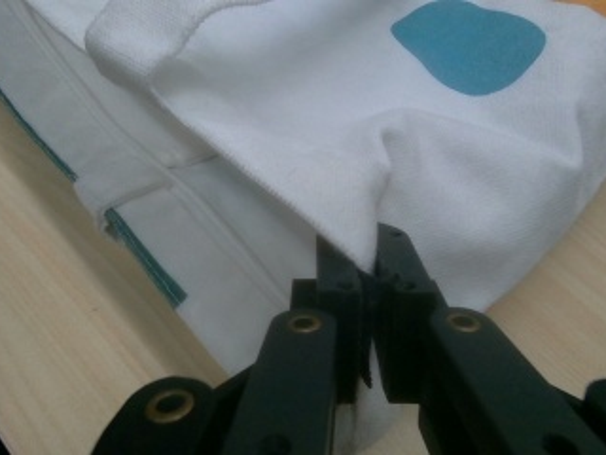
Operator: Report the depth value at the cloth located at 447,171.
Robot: 15.2cm
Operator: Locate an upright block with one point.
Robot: can't see any upright block
